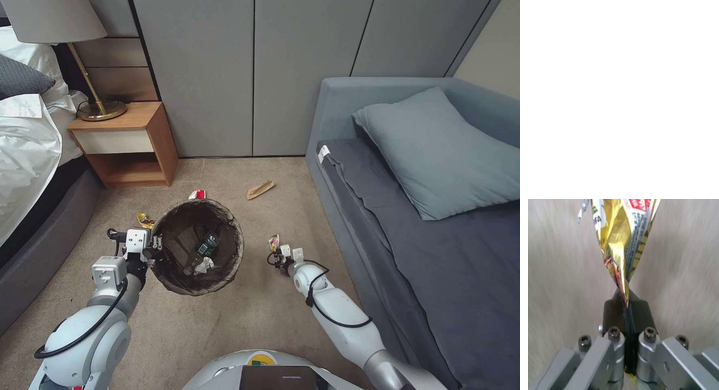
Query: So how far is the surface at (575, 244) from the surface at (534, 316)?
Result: 0.095 m
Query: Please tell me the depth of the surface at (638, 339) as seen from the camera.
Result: 0.099 m
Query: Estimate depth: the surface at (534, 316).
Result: 0.186 m
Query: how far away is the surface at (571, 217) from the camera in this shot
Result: 0.216 m
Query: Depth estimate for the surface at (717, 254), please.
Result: 0.198 m
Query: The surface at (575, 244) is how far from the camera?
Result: 0.208 m
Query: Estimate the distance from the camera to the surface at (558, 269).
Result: 0.202 m
